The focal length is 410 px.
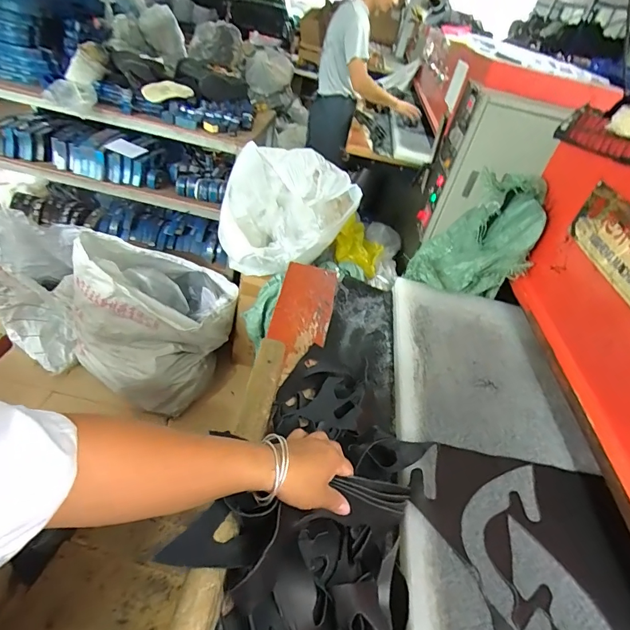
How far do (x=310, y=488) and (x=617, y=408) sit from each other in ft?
1.511

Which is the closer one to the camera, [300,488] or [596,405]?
[300,488]

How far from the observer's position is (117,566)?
1.142 m

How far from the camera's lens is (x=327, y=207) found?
1.494 meters

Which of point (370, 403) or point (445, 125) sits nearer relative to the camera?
point (370, 403)

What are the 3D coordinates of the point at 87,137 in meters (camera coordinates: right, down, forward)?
(-0.773, -0.602, 1.380)

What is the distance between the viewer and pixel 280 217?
1397 millimetres

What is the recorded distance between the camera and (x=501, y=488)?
1.813ft

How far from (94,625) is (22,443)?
111.0 centimetres

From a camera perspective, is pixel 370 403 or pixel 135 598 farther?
pixel 135 598

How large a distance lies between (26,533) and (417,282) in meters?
0.801

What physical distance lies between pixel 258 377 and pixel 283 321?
0.184 meters

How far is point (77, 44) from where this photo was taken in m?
1.133

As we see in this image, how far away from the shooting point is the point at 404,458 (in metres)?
0.556

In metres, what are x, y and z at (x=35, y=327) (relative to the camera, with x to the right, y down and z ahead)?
(-1.094, 0.050, 1.590)

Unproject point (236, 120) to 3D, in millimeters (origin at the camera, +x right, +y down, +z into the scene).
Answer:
(-300, -740, 1548)

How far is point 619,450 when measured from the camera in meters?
0.549

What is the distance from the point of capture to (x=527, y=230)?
2.830ft

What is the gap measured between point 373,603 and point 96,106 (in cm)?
141.7

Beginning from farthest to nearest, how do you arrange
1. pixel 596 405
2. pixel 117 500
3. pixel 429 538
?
pixel 596 405 > pixel 429 538 > pixel 117 500

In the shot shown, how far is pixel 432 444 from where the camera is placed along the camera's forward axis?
0.585 metres

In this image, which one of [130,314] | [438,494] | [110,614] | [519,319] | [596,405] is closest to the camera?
[438,494]

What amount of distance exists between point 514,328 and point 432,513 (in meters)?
0.464
